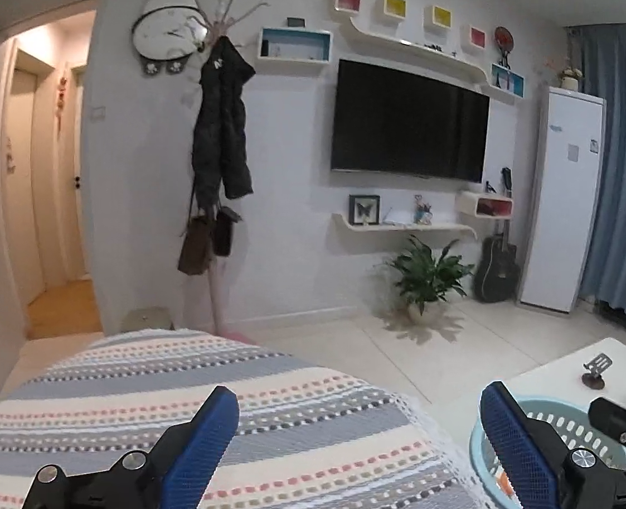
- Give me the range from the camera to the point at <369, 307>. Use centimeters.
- 219 cm or so.
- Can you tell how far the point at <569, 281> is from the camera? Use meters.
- Maybe 2.03 m.
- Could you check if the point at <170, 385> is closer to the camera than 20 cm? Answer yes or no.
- No
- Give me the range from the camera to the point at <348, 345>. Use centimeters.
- Roughly 182 cm.
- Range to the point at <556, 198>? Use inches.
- 78 in or so.
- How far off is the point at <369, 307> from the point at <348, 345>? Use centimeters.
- I get 44 cm.
